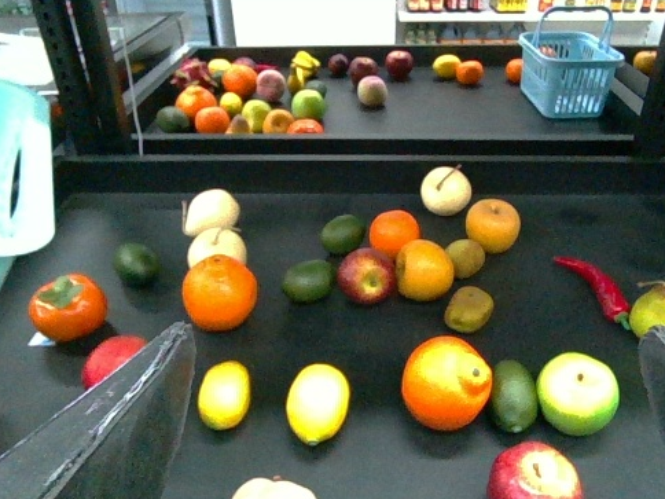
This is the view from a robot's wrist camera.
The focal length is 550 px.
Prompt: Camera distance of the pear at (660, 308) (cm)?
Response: 68.2 centimetres

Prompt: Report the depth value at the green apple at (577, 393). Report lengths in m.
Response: 0.566 metres

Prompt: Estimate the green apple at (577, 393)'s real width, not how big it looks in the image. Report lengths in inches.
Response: 3.3 inches

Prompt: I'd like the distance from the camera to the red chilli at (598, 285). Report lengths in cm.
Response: 77.4 centimetres

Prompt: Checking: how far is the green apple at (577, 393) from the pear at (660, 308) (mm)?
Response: 202 millimetres

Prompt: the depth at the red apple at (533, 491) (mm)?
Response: 466 millimetres

